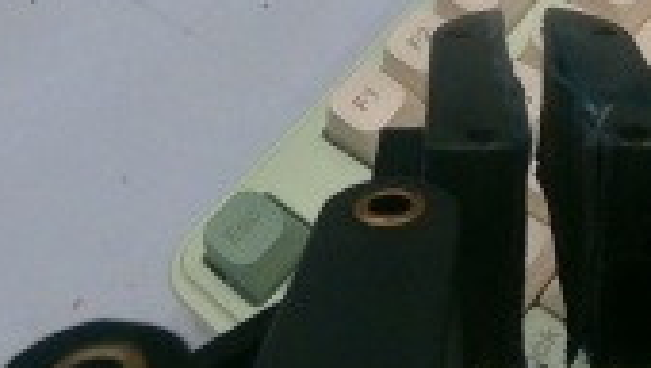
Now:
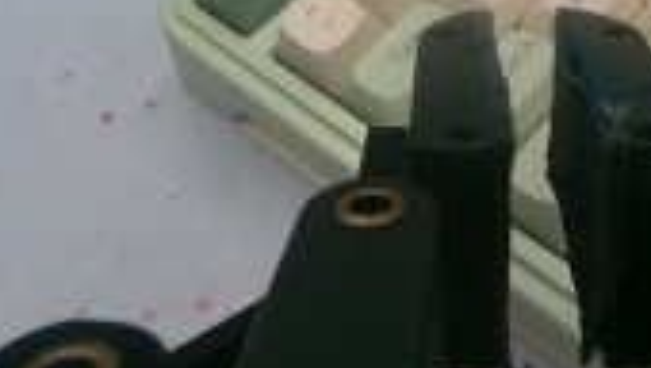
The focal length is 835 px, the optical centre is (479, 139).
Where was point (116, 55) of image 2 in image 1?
[127, 281]
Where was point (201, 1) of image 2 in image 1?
[209, 262]
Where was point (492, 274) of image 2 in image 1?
on the gripper
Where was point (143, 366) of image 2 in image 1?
on the gripper
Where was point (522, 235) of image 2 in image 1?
out of view
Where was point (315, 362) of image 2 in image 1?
on the gripper
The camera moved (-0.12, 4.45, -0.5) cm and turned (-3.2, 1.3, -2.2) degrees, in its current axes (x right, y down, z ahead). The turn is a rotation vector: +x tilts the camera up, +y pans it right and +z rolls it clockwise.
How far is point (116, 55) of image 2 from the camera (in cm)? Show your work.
Same point in image 1: (127, 281)
Lens distortion: small
Corrected for the turn = (127, 281) rotated by (3.2, -1.3, 2.2) degrees = (103, 221)
Parallax in y = 221 - 55 = 166 px
Pixels from centre = 221 - 139 = 82 px
Depth = (focal length × move down - pixels from centre × move ahead) / parallax = (835 × 4.45 - 82 × (-0.5)) / 166 = (3715.75 - (-41)) / 166 = 3756.75 / 166 = 22.6 cm
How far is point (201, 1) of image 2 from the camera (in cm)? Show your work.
Same point in image 1: (209, 262)
Lens distortion: small
Corrected for the turn = (209, 262) rotated by (3.2, -1.3, 2.2) degrees = (186, 205)
Parallax in y = 205 - 1 = 204 px
Pixels from centre = 205 - 139 = 66 px
Depth = (focal length × move down - pixels from centre × move ahead) / parallax = (835 × 4.45 - 66 × (-0.5)) / 204 = (3715.75 - (-33)) / 204 = 3748.75 / 204 = 18.4 cm
